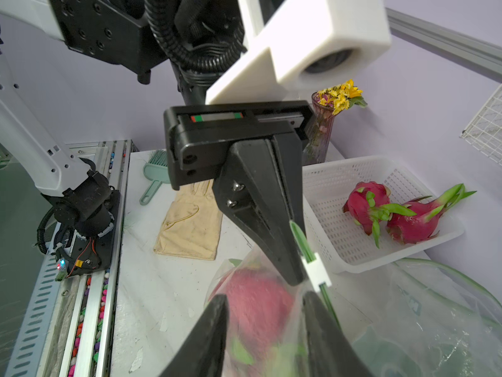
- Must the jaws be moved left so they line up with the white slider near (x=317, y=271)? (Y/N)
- N
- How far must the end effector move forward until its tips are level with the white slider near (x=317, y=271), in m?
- about 0.007 m
